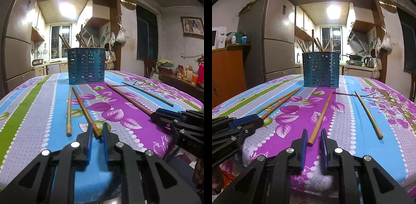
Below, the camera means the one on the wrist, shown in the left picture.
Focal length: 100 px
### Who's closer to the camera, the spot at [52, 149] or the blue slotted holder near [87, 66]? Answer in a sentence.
Weighing the spot at [52, 149] against the blue slotted holder near [87, 66] for camera distance, the nearer is the spot at [52, 149].

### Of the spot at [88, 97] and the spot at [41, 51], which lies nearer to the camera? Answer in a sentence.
In the comparison between the spot at [88, 97] and the spot at [41, 51], the closer to the camera is the spot at [88, 97].

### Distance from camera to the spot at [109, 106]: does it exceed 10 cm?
Yep

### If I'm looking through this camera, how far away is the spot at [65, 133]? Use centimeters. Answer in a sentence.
In this image, the depth of the spot at [65, 133] is roughly 12.0 cm.

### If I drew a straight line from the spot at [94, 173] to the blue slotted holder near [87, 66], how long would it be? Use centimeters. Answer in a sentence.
The vector from the spot at [94, 173] to the blue slotted holder near [87, 66] has a length of 33.1 cm.

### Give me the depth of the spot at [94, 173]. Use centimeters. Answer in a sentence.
In this image, the depth of the spot at [94, 173] is roughly 7.1 cm.

